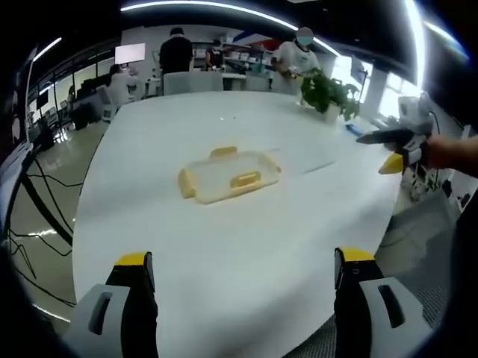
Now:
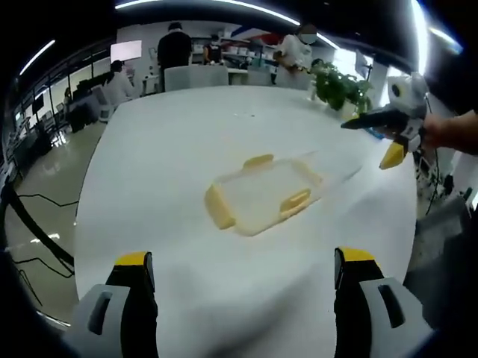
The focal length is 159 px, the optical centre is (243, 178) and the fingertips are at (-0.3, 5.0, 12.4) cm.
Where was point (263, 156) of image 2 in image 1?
[227, 147]
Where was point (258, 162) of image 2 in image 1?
[224, 152]
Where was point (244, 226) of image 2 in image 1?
[201, 197]
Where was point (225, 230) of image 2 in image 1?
[187, 199]
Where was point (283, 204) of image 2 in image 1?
[232, 181]
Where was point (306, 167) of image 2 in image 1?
[268, 158]
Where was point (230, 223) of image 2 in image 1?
[191, 194]
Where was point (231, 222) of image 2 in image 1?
[192, 194]
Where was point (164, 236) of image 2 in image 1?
[143, 212]
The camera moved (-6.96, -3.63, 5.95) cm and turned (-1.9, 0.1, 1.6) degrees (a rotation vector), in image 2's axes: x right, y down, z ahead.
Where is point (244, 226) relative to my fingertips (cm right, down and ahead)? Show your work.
Match in image 1: (201, 197)
Lens distortion: small
With the camera's turn undone = (201, 197) rotated by (1.9, -0.1, -1.6) degrees = (201, 193)
Shift in x = 201 - 244 = -43 px
Pixels from centre = 201 - 243 = -42 px
Depth = (focal length × move right - pixels from centre × move ahead) / shift = (159 × (-6.96) - (-42) × 5.95) / (-43) = (-1106.64 - (-249.9)) / (-43) = -856.74 / (-43) = 19.9 cm
Right of the camera ≈ 0.1 cm
Down from the camera ≈ 6.3 cm
Offset = (right, down, depth) - fingertips = (0.1, 6.3, 19.9) - (-0.3, 5.0, 12.4) = (0.4, 1.3, 7.5) cm
Between the fingers? no
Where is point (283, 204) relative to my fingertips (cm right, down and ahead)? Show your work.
Match in image 1: (232, 181)
Lens distortion: small
With the camera's turn undone = (232, 181) rotated by (1.9, -0.1, -1.6) degrees = (232, 176)
Shift in x = 232 - 283 = -51 px
Pixels from centre = 232 - 243 = -11 px
Depth = (focal length × move right - pixels from centre × move ahead) / shift = (159 × (-6.96) - (-11) × 5.95) / (-51) = (-1106.64 - (-65.45)) / (-51) = -1041.19 / (-51) = 20.4 cm
Right of the camera ≈ 5.3 cm
Down from the camera ≈ 3.5 cm
Offset = (right, down, depth) - fingertips = (5.3, 3.5, 20.4) - (-0.3, 5.0, 12.4) = (5.6, -1.5, 8.0) cm
Between the fingers? no
